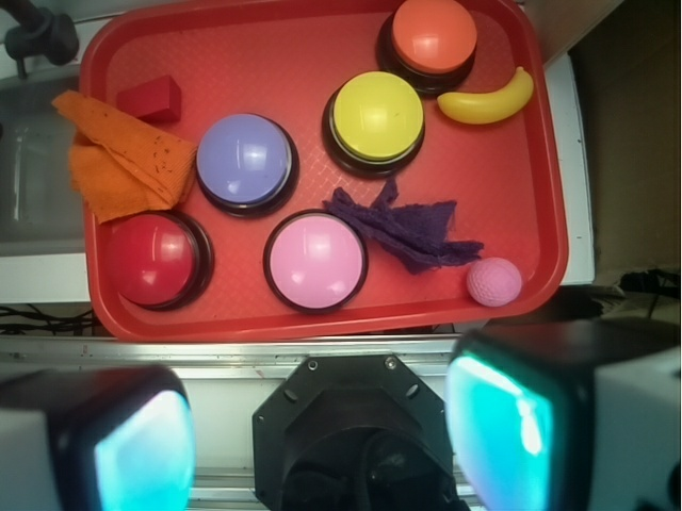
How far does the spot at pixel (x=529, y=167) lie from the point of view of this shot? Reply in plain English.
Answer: 306 millimeters or so.
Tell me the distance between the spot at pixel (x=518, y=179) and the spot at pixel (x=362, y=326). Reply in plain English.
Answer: They're about 191 millimeters apart.
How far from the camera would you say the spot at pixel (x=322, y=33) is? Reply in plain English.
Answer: Somewhere near 304 millimeters.
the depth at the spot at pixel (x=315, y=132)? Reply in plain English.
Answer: Maybe 301 millimeters.
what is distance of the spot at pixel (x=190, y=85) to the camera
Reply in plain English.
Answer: About 300 millimeters.
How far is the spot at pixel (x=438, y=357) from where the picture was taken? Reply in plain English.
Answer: Close to 287 millimeters.
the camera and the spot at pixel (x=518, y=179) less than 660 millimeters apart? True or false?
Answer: True.
